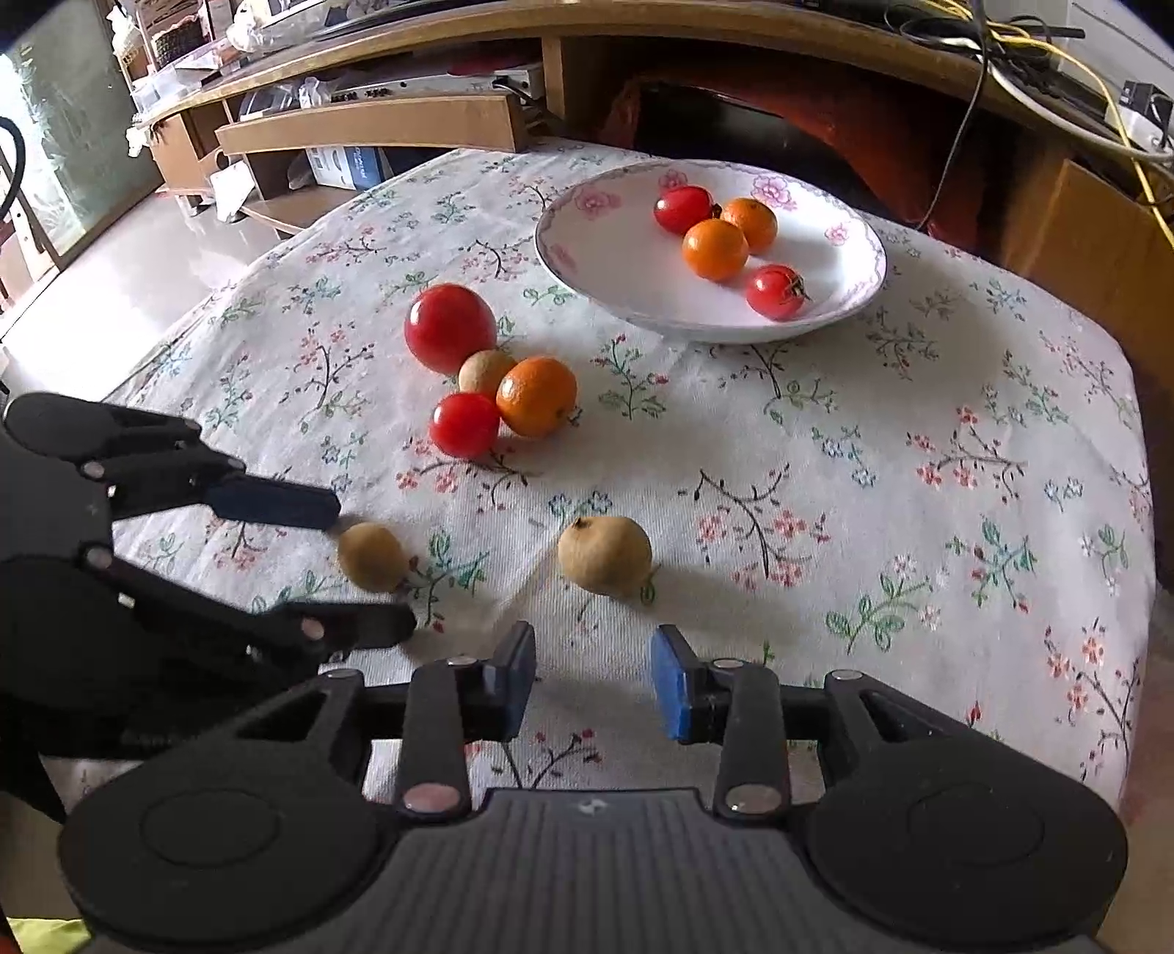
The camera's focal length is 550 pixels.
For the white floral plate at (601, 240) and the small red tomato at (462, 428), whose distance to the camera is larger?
the white floral plate

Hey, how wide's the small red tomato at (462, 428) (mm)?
~27 mm

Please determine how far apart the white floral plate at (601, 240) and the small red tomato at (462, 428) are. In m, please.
~0.151 m

